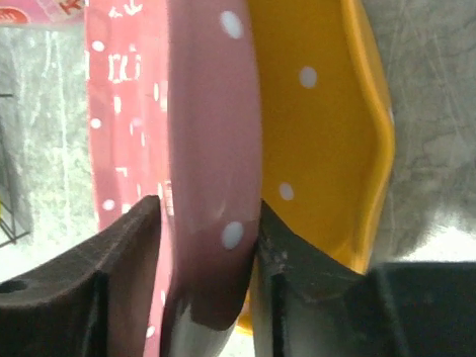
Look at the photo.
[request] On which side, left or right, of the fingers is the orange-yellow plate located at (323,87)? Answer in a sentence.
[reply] To center on the orange-yellow plate located at (323,87), the arm must translate right.
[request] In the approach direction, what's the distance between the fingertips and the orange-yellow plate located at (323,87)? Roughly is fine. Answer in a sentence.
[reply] Ignoring sideways offset, the orange-yellow plate located at (323,87) is ahead of the fingertips along the gripper's axis by 4 cm.
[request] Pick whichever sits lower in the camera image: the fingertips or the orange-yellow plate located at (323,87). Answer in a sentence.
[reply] In the camera image, the fingertips appear lower than the orange-yellow plate located at (323,87).
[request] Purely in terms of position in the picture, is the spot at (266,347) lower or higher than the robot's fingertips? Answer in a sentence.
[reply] In the picture, the spot at (266,347) appears lower than the robot's fingertips.
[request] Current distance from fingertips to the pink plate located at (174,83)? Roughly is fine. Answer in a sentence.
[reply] The pink plate located at (174,83) is located 6 cm from the end effector's fingertips.
